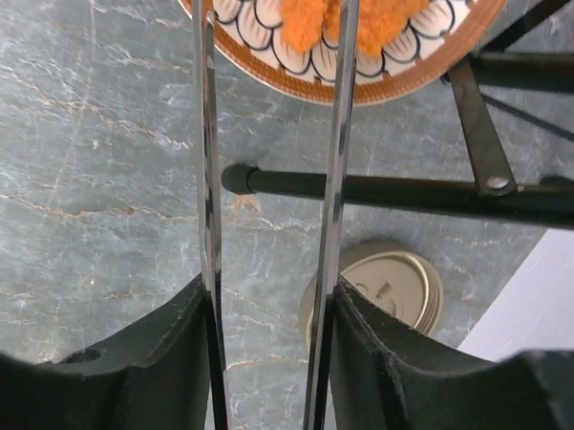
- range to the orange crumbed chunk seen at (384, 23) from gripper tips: 5.6in
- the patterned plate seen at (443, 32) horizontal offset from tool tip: right by 3.9in
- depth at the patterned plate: 9.2in
